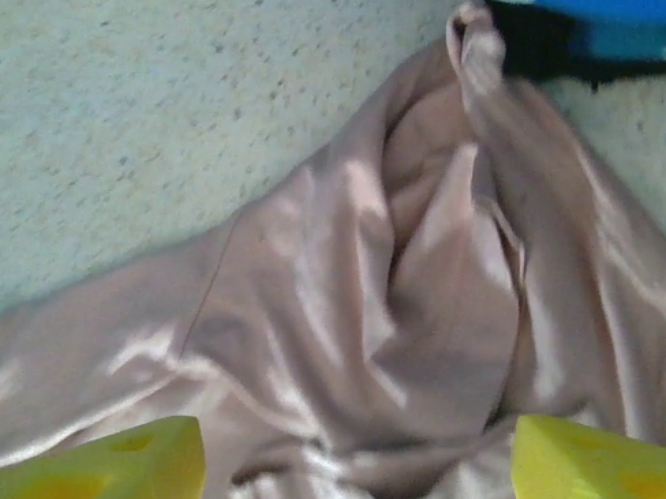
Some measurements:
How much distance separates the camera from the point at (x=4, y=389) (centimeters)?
31.7 cm.
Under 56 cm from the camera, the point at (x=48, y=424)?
Yes.
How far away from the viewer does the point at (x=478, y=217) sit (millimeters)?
187 mm.
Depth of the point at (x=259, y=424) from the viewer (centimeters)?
25.8 cm.
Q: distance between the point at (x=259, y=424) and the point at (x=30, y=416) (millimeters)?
142 mm.
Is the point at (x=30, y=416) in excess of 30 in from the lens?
No.
